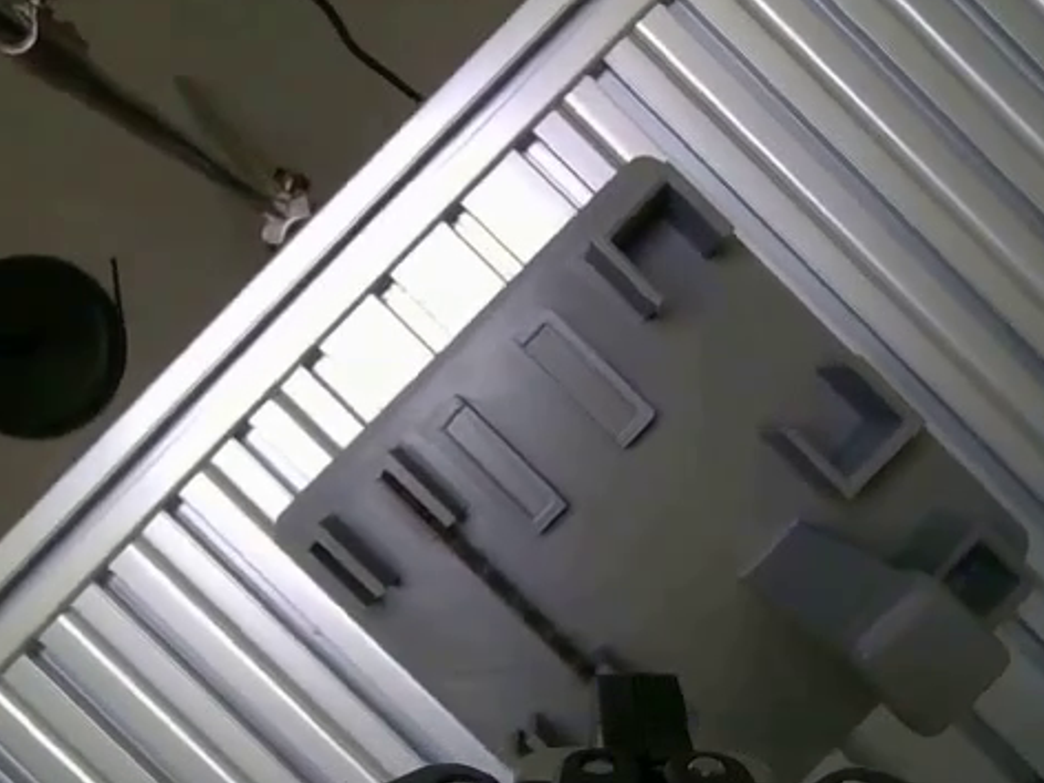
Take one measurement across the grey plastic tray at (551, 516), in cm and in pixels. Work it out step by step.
Actual size: about 21.4 cm
Edge pixels: (458, 338), (850, 725)
Size in pixels = sqrt((850 - 458)^2 + (725 - 338)^2) = 551 px
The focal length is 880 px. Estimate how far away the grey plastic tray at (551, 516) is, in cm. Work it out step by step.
Distance from the camera = focal length * actual size / size in pixels = 880 * 21.4 / 551 = 34.2 cm
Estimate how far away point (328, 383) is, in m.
0.341
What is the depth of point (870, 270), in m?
0.341
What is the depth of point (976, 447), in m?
0.342
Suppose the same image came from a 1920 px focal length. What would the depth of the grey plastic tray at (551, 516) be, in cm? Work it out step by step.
Distance from the camera = focal length * actual size / size in pixels = 1920 * 21.4 / 551 = 74.6 cm
